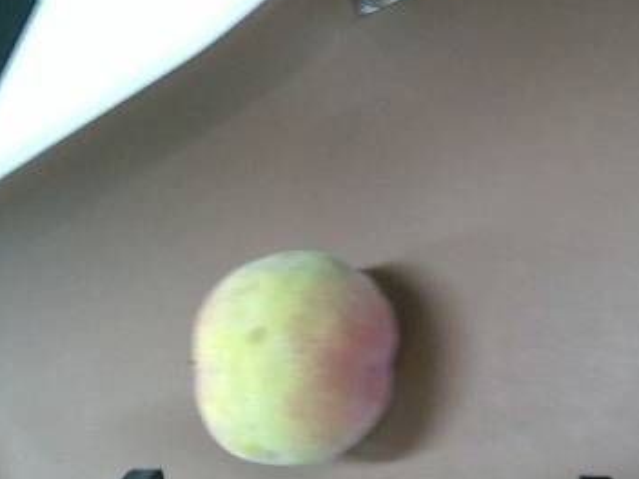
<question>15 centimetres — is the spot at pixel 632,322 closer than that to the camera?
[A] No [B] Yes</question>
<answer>A</answer>
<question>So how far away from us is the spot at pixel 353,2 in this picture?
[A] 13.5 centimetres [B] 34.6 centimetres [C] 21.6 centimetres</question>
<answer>B</answer>
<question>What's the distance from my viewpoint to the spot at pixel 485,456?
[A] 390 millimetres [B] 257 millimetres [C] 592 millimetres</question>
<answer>B</answer>
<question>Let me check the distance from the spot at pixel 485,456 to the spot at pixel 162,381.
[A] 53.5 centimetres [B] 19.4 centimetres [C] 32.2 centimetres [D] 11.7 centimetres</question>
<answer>B</answer>
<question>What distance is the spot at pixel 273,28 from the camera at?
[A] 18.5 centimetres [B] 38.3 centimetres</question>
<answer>B</answer>
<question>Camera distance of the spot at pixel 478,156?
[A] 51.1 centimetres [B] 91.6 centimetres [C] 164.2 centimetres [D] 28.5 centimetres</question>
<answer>D</answer>
